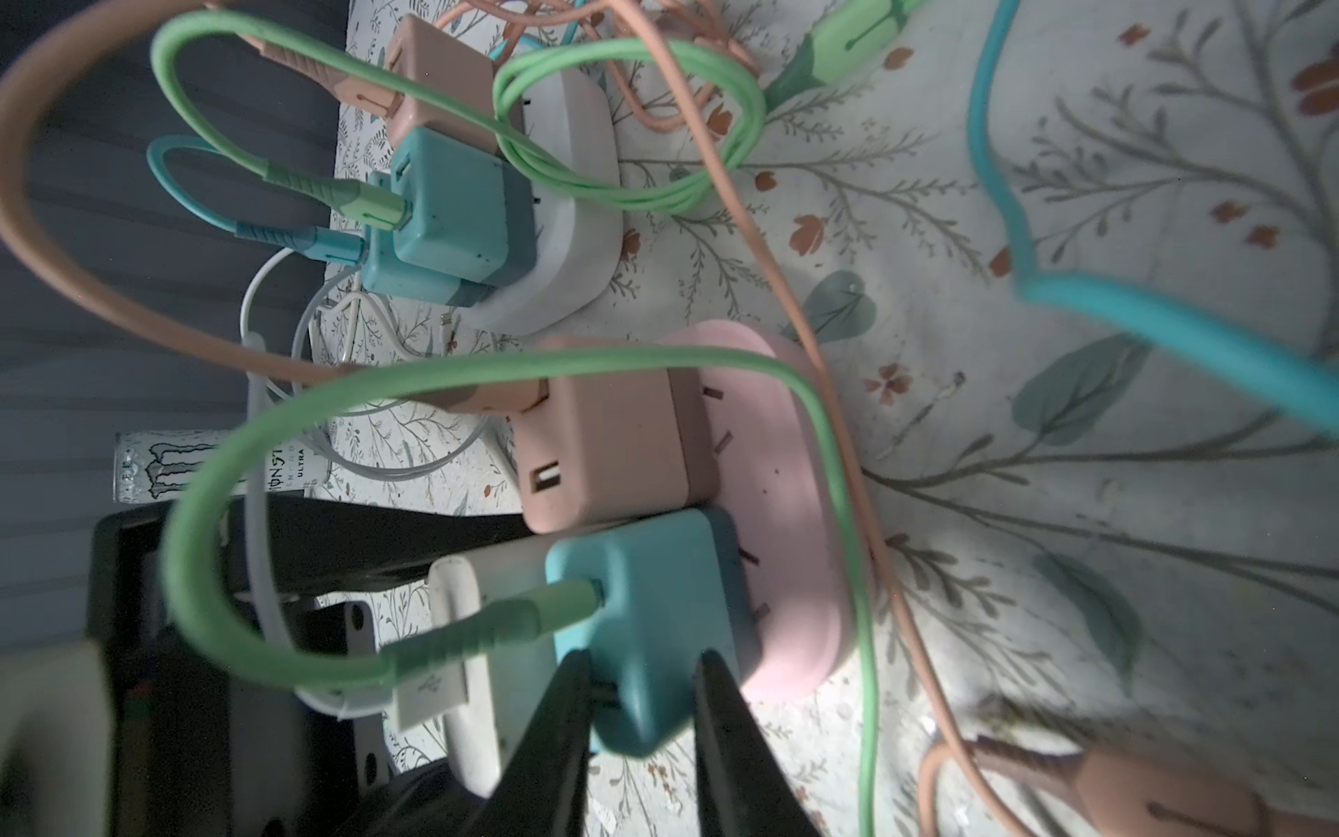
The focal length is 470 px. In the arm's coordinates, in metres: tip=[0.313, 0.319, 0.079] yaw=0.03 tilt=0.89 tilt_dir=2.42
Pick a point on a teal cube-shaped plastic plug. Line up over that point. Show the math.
Teal cube-shaped plastic plug: at (652, 572)
Where the gripper would land: (641, 675)
Error right in the image ~ 0.000 m
Error up in the image ~ 0.018 m
Image right, in the arm's axes = (cos(yaw), sin(yaw)) = (cos(0.03), sin(0.03)) = (1.000, 0.030)
Image up, in the arm's axes = (-sin(yaw), cos(yaw)) = (-0.030, 1.000)
Move = error right * image right + error up * image up = 0.000 * (1.000, 0.030) + 0.018 * (-0.030, 1.000) = (-0.001, 0.018) m
Target = tip + move = (0.313, 0.319) + (-0.001, 0.018) = (0.312, 0.337) m
Length of the move = sqrt((-0.001)**2 + 0.018**2) = 0.018 m
Lined up already (within 0.02 m)? 0.018 < 0.02, so yes
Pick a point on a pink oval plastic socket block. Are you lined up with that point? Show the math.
Pink oval plastic socket block: at (789, 522)
Where the gripper would land: (641, 675)
Error right in the image ~ 0.014 m
Error up in the image ~ 0.026 m
Image right, in the arm's axes = (cos(yaw), sin(yaw)) = (cos(0.03), sin(0.03)) = (1.000, 0.030)
Image up, in the arm's axes = (-sin(yaw), cos(yaw)) = (-0.030, 1.000)
Move = error right * image right + error up * image up = 0.014 * (1.000, 0.030) + 0.026 * (-0.030, 1.000) = (0.013, 0.026) m
Target = tip + move = (0.313, 0.319) + (0.013, 0.026) = (0.326, 0.345) m
Length of the move = sqrt(0.013**2 + 0.026**2) = 0.029 m
Lined up (within 0.02 m)? 0.029 >= 0.02, so no
